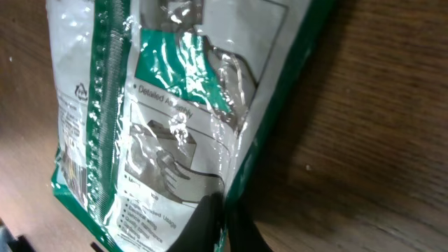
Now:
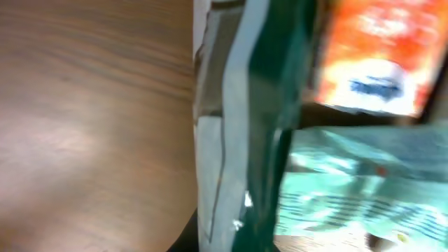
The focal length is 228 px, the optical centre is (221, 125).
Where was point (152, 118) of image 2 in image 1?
out of view
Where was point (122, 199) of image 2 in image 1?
out of view
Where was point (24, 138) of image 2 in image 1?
out of view
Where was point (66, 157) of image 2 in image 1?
out of view
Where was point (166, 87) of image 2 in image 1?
out of view
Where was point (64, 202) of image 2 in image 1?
out of view
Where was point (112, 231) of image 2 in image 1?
out of view
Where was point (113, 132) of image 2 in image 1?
out of view
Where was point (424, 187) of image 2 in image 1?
out of view
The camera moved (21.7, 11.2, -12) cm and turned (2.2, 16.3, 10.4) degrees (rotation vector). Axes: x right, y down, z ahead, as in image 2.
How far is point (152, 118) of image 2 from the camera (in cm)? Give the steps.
Same point in image 1: out of view, so can't triangulate
Depth ≈ 18.8 cm
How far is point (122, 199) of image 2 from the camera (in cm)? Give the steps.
Same point in image 1: out of view, so can't triangulate
Depth ≈ 22.2 cm
